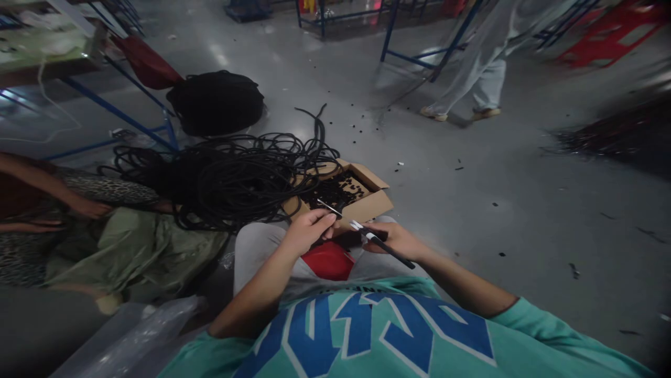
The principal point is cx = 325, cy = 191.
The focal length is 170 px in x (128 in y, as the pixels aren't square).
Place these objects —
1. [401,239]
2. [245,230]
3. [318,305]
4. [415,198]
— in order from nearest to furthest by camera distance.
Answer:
[318,305] < [401,239] < [245,230] < [415,198]

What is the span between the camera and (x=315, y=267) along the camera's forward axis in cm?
46.3

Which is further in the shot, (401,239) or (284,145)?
(284,145)

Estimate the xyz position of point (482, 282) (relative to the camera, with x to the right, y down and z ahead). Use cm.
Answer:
(22.1, 17.0, 23.3)

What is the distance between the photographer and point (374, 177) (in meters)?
1.063

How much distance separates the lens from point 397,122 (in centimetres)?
143.9

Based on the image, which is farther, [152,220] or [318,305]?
[152,220]

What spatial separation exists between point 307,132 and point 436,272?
1459 millimetres

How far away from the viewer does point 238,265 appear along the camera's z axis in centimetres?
40.4

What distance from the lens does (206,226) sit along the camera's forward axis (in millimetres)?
998

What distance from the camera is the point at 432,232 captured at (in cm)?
100.3

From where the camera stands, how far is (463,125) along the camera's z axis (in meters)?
1.429

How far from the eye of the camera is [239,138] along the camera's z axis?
1.479 meters

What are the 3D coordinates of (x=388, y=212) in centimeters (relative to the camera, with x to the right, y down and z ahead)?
(38.2, 17.2, 101.4)

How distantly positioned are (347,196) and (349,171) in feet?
0.789

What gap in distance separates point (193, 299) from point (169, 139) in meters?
1.597

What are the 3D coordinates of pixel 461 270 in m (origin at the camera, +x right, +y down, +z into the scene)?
(0.197, 0.152, 0.240)

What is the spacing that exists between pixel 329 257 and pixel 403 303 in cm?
31.4

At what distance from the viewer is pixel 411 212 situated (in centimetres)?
106.9

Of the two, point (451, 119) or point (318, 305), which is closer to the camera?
point (318, 305)

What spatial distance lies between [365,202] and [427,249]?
0.740m

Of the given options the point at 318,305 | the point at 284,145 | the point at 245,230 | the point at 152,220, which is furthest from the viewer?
the point at 284,145

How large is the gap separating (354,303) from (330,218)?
0.135 m
